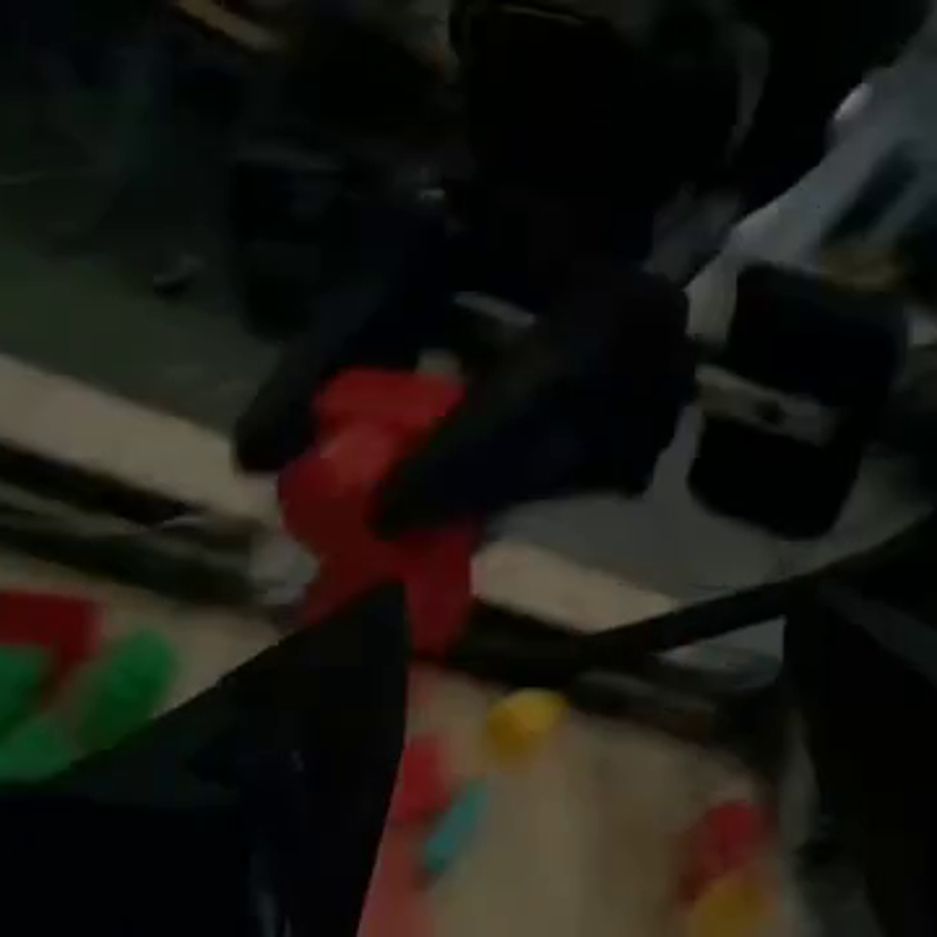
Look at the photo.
Query: Is the red block at (35, 620) to the left of the tool center point of the end effector? Write 1 for yes and 0 for no.
Result: 1
Query: The gripper should back off from the small blue block at (456, 828); which way should it move sideways?
Result: right
Query: If the robot picked up the small blue block at (456, 828), which way would it have to carry it in the image to reach the red block at (35, 620), down or up?
Result: up
